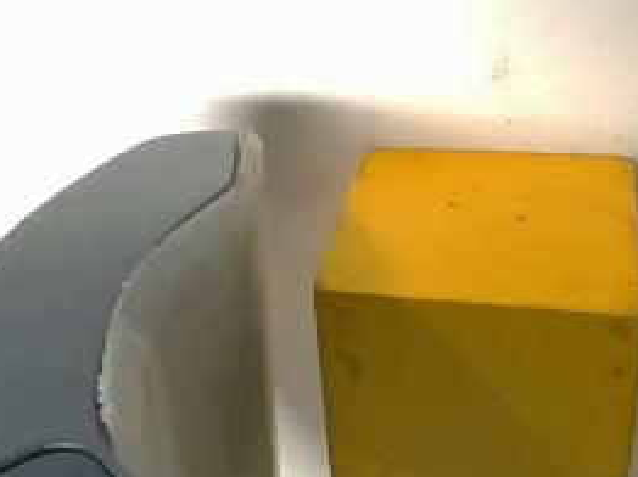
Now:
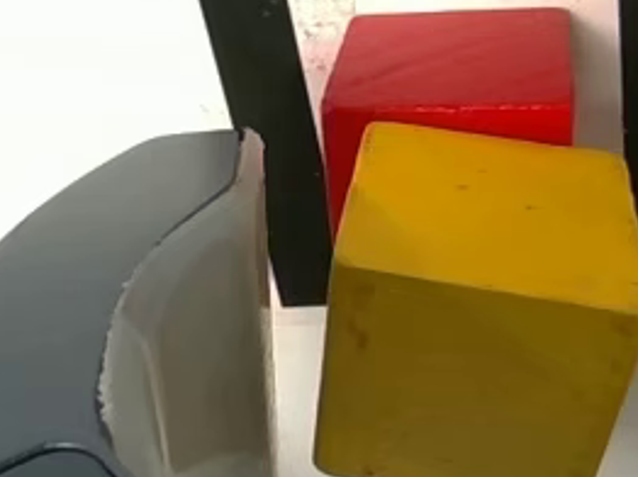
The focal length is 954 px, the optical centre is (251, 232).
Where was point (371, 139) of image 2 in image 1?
moved
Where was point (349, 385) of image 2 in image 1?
moved
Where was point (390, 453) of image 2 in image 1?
moved
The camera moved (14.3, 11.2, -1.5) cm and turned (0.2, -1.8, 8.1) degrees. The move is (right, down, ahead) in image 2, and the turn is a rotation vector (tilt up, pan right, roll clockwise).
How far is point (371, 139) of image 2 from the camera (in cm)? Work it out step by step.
Same point in image 1: it moved, so can't triangulate
Depth by eye ≈ 14.4 cm
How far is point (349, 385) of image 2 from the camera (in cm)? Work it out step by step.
Same point in image 1: it moved, so can't triangulate
Depth by eye ≈ 12.6 cm
